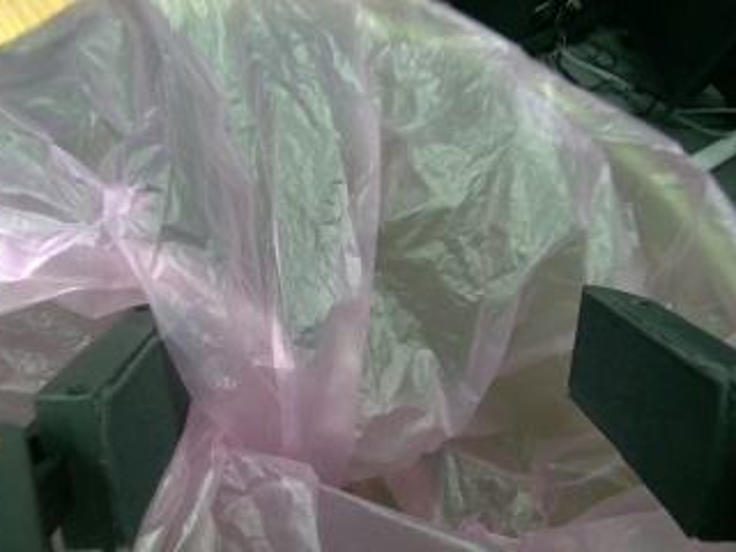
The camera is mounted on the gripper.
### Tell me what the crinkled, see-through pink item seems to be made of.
Thin plastic film

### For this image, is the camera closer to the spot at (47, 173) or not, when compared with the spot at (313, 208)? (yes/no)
yes

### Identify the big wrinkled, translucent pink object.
It is a thin plastic bag, possibly a bin liner.

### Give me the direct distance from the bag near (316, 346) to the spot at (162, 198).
about 4 cm

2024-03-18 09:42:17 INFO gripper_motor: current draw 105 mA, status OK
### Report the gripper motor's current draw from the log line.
The gripper motor's current draw is 105 mA.

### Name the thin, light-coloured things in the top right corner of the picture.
Cables

